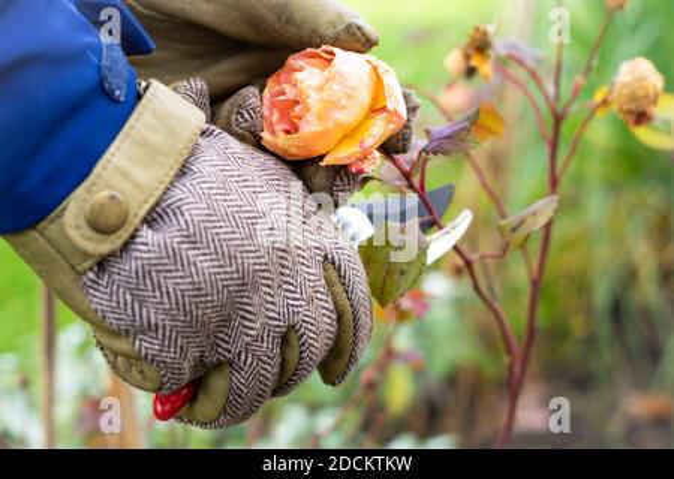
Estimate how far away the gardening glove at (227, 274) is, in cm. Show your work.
Edges: (179, 171), (343, 381)
Physical span ≈ 10.4 cm
Span in pixels = √((343 − 179)² + (381 − 171)²) = 266 px
Focal length ≈ 2010 px
Distance = focal length × physical span ÷ span in pixels = 2010 × 10.4 ÷ 266 = 78.6 cm
